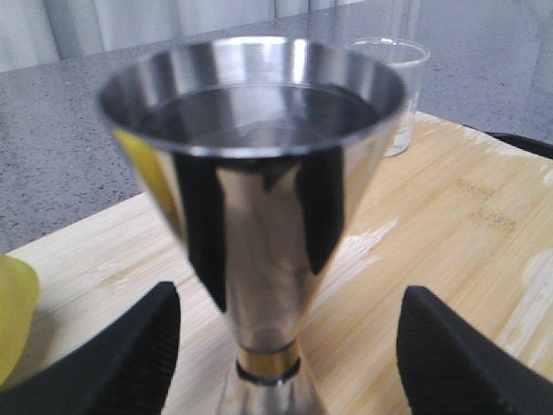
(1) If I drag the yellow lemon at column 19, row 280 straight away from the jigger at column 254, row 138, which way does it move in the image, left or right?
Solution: Left.
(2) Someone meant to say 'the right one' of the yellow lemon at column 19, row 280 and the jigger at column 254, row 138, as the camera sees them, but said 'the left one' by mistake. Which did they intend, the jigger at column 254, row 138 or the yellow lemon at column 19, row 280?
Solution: The jigger.
